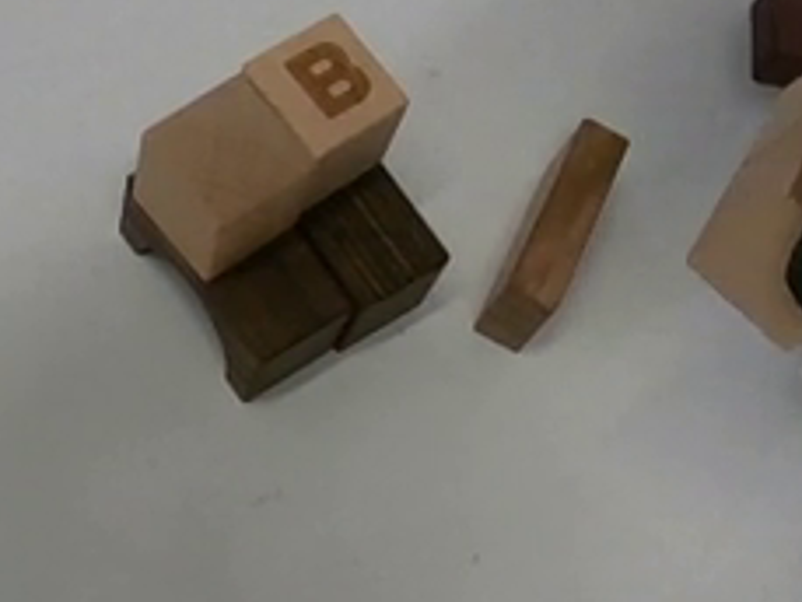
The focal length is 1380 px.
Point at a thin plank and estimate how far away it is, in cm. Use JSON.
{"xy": [551, 232], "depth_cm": 36.2}
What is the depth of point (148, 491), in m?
0.352
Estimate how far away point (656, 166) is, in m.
0.409
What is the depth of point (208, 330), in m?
0.368
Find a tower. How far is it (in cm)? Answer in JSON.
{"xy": [288, 215], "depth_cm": 33.6}
